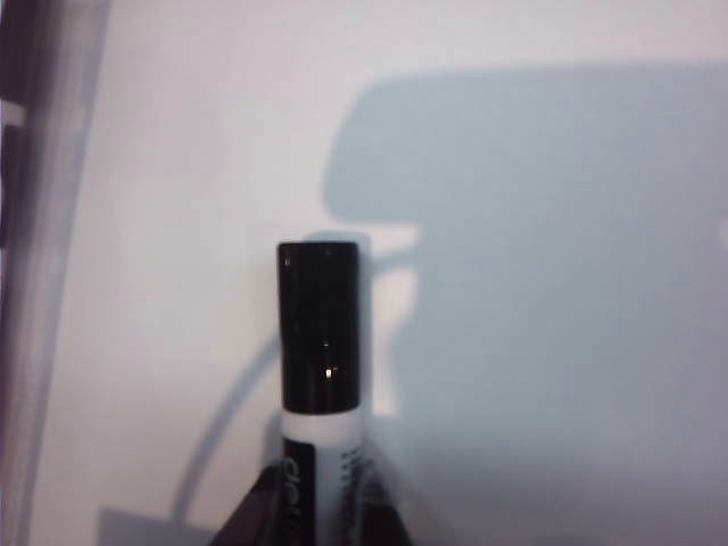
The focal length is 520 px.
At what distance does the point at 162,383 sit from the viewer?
10.5cm

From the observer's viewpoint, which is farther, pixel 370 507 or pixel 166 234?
pixel 166 234

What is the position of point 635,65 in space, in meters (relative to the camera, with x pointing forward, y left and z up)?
(0.083, -0.042, 0.033)

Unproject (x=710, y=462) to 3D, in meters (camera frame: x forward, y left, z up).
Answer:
(0.083, -0.055, -0.031)

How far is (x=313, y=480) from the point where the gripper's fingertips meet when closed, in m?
0.013

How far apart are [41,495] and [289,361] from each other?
0.242 feet

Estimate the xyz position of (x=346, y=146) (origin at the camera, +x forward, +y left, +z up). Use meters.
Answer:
(0.095, 0.004, 0.023)

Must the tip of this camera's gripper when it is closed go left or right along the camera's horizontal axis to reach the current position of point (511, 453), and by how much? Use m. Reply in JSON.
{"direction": "right", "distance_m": 0.033}

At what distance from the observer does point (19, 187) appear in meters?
0.113

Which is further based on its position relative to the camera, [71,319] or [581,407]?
[71,319]

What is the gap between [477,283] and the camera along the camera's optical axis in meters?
0.089

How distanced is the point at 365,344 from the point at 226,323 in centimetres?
2.8

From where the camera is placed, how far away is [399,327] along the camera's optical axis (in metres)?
0.093

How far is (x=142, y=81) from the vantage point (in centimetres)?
10.4

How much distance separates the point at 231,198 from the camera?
10.0cm

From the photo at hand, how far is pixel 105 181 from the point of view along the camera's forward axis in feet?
0.352

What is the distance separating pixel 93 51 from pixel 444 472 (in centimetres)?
10.8

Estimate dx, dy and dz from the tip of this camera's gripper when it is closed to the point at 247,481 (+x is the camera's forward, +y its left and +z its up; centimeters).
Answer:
(0.6, 1.5, -0.4)

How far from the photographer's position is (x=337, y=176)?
0.313 ft

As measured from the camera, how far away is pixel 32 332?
113 mm

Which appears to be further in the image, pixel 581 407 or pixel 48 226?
pixel 48 226

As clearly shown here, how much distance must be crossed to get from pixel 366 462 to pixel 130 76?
0.290ft

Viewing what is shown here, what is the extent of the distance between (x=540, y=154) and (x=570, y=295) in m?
0.024

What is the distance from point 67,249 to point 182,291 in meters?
0.029
